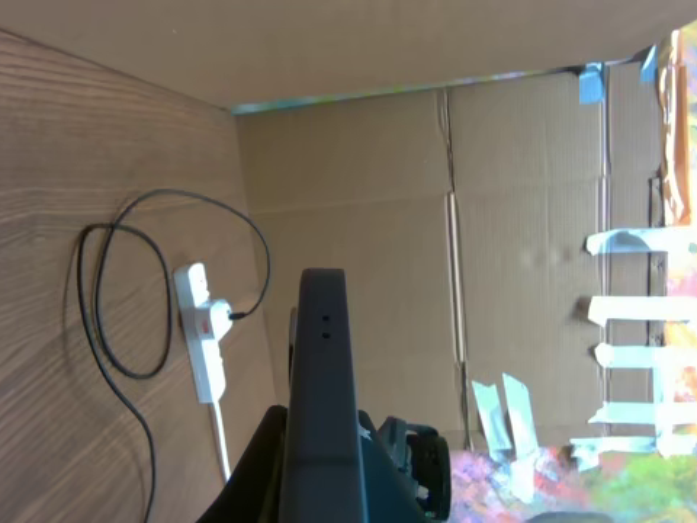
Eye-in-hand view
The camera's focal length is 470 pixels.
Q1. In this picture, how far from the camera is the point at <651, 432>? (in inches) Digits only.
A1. 43.2

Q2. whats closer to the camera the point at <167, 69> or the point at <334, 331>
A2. point at <334, 331>

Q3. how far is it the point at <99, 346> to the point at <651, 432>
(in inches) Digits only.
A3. 46.2

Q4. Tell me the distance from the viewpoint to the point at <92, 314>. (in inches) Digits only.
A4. 18.2

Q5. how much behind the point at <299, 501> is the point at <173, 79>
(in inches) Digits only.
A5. 22.4

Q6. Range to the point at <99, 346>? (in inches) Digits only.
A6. 18.5

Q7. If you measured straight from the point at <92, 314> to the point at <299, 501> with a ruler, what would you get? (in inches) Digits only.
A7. 18.6

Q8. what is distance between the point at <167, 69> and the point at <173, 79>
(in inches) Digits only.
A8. 2.2

